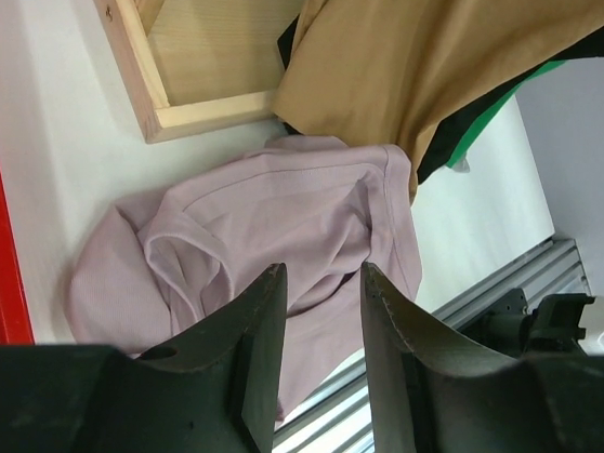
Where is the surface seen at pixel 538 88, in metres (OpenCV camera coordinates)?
(0.416, -0.244, 0.715)

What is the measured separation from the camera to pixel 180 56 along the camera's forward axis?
0.405 m

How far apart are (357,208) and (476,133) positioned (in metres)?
0.223

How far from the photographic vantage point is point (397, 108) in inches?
17.85

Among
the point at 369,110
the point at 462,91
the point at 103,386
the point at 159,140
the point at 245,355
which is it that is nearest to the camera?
the point at 103,386

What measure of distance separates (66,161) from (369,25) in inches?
11.37

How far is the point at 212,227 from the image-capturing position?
0.385 m

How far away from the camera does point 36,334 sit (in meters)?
0.326

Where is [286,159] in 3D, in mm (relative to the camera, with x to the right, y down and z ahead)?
(-14, -61, 386)

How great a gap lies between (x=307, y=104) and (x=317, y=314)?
210mm

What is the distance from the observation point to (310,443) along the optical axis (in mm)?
433

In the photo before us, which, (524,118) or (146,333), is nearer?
(146,333)

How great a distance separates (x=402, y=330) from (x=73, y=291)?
309mm

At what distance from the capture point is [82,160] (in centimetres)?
35.6

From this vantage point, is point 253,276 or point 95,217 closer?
point 95,217

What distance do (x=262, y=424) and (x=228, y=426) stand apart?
0.027 metres

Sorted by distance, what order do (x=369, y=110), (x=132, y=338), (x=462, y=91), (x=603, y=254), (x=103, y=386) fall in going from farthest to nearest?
(x=603, y=254) > (x=369, y=110) > (x=462, y=91) > (x=132, y=338) > (x=103, y=386)

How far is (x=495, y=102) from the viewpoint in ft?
1.624

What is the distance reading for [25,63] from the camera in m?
0.341

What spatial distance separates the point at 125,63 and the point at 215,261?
0.609 ft

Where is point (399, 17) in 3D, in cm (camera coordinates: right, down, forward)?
(9.2, -19.6, 38.6)

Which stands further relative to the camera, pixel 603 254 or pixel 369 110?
pixel 603 254

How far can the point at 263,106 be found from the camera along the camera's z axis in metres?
0.389
